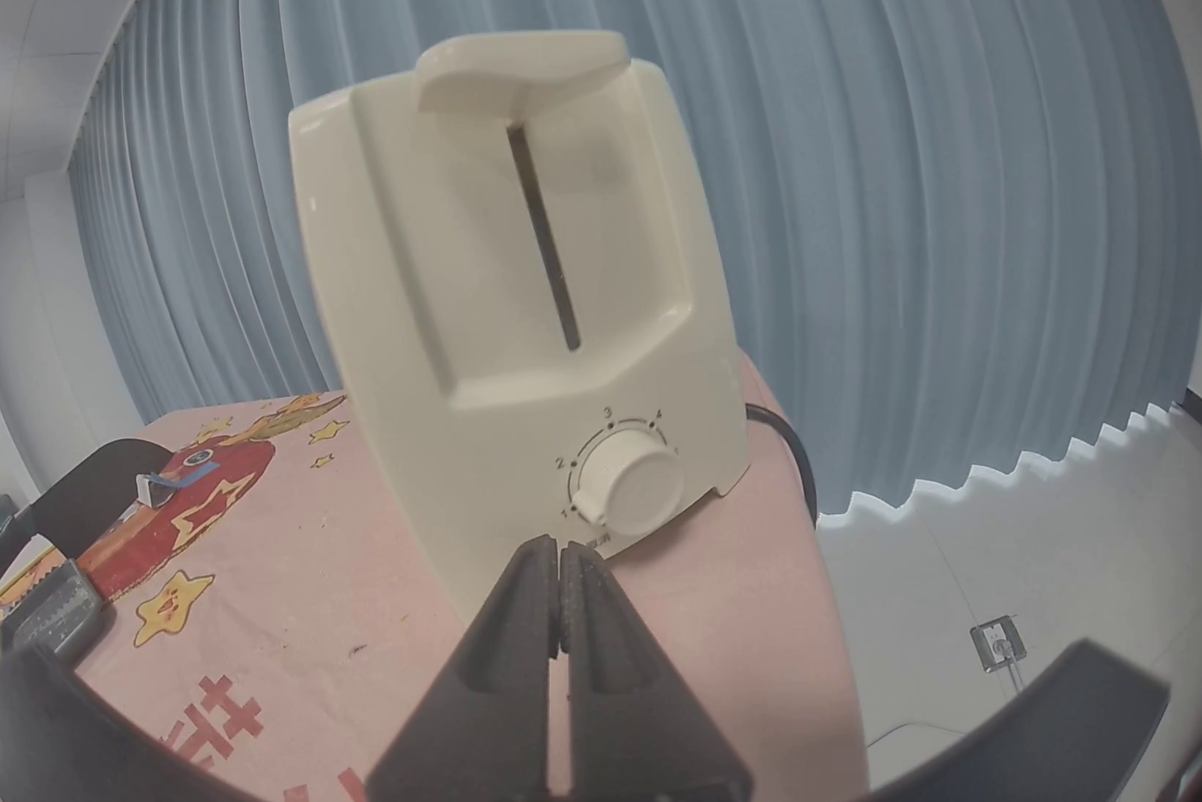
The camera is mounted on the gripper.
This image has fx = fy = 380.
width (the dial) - 3.1 centimetres.
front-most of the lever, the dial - The lever.
